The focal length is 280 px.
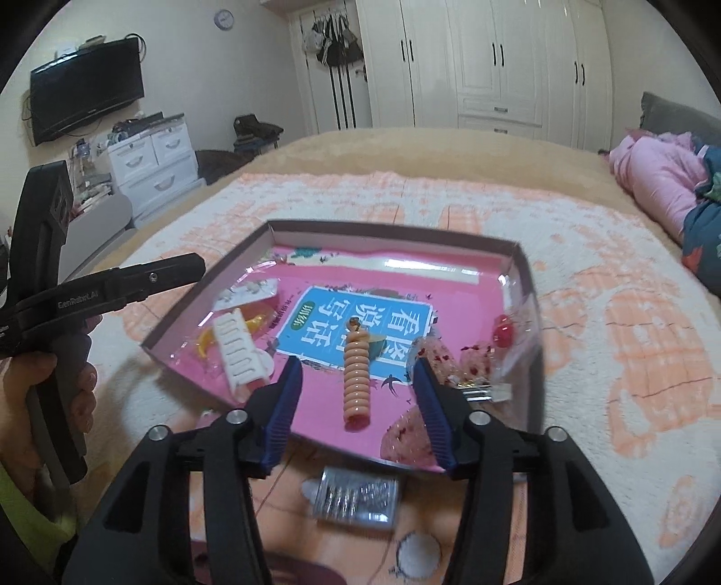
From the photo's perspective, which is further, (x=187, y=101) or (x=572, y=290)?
(x=187, y=101)

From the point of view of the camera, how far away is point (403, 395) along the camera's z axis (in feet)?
0.59

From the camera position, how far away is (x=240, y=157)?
59.61 inches

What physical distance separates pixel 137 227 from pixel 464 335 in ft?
4.97

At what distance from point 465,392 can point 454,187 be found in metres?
0.41

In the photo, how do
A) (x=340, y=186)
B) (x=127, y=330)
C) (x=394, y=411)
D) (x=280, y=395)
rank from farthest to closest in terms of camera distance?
(x=340, y=186) > (x=127, y=330) > (x=394, y=411) > (x=280, y=395)

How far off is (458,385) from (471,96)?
8.580 ft

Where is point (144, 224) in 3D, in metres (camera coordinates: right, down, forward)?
(-1.102, -0.369, 1.078)

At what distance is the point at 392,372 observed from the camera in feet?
0.64

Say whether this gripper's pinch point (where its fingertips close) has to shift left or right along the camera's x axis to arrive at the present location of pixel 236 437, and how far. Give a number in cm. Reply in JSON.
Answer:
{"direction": "left", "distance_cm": 3.6}

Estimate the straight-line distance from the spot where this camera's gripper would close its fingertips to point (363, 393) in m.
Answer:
0.05

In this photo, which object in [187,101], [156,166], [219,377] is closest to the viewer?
[219,377]

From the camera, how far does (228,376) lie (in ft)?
0.54

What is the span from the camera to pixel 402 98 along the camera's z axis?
2.02 metres

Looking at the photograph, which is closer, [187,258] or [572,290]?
[187,258]

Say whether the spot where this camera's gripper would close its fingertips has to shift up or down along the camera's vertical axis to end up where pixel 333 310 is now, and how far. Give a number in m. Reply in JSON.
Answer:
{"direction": "up", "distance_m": 0.023}

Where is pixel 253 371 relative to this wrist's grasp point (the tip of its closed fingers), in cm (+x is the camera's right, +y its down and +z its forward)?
(-7.0, 1.2, 3.8)

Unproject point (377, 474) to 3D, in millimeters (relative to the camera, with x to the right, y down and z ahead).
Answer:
(10, 94, 124)

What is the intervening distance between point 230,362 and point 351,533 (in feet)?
0.44

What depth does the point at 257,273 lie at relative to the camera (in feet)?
1.03

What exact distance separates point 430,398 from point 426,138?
115.8 cm

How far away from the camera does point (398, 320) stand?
23.1 centimetres

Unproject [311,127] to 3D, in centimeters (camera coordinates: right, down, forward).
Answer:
(-57.9, -209.1, 293.7)

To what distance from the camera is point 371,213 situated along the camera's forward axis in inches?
15.85

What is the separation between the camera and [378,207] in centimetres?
41.6

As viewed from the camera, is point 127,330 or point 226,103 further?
point 226,103

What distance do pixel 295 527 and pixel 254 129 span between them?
8.294 feet
